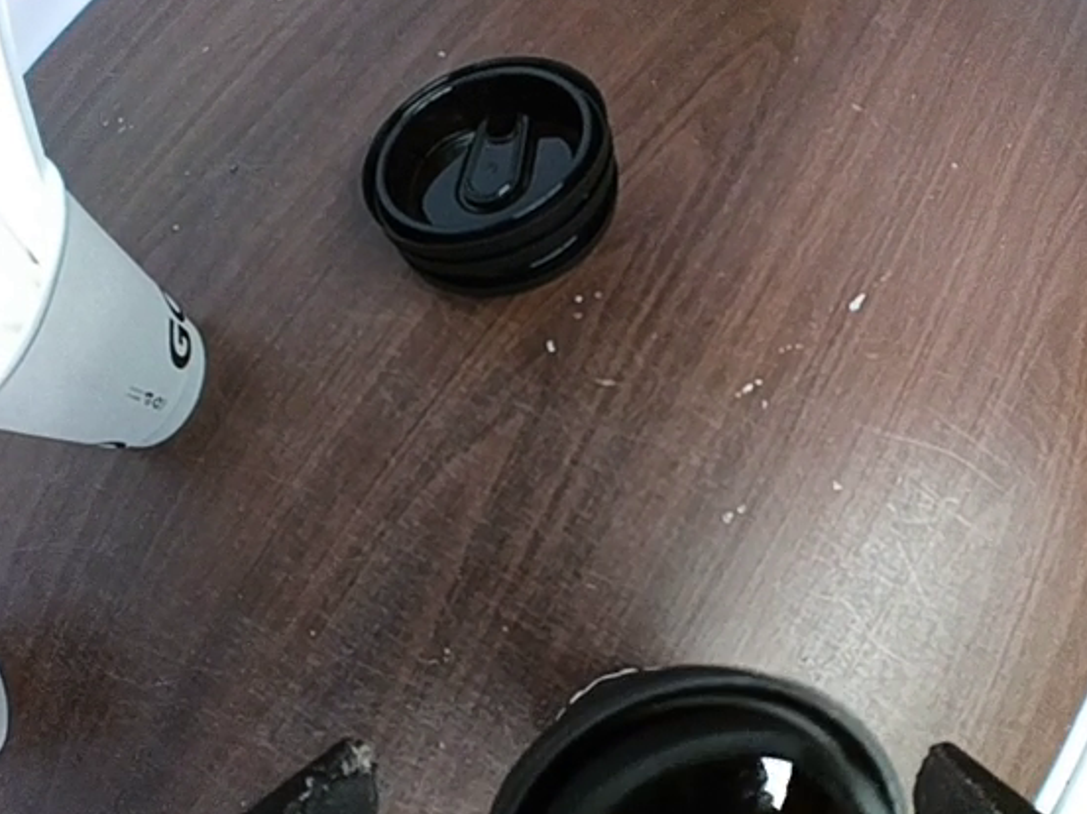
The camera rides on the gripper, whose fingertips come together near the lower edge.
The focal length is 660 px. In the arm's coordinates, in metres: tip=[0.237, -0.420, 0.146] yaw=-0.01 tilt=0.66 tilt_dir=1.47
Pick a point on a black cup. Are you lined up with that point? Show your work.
Black cup: pixel (683, 781)
Going straight down, the gripper lands at: (644, 777)
Gap right in the picture ≈ 0.007 m
Gap up in the picture ≈ -0.001 m
Picture right, in the arm's axes = (cos(yaw), sin(yaw)) = (cos(-0.01), sin(-0.01)) = (1.000, -0.010)
Picture up, in the arm's axes = (-sin(yaw), cos(yaw)) = (0.010, 1.000)
Move = gap right * picture right + gap up * picture up = 0.007 * (1.000, -0.010) + (-0.001) * (0.010, 1.000) = (0.007, -0.001) m
Goal = tip + move = (0.237, -0.420) + (0.007, -0.001) = (0.244, -0.421) m
Length of the move = sqrt(0.007^2 + (-0.001)^2) = 0.007 m
Lined up (within 0.02 m)? 0.007 < 0.02, so yes
